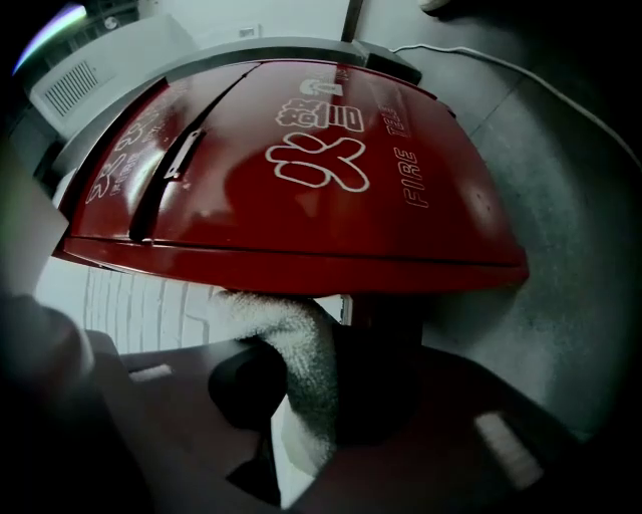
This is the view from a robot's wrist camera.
[request] Distance from camera to the surface at (183, 289): does it exceed 7 inches?
(A) No
(B) Yes
[reply] B
[request] Depth estimate for the surface at (195, 343), please.
(A) 6 inches
(B) 22 inches
(C) 14 inches
(D) 9 inches
[reply] D
[request] What is the depth value of the surface at (192, 290)?
(A) 10 inches
(B) 15 inches
(C) 5 inches
(D) 7 inches
[reply] A
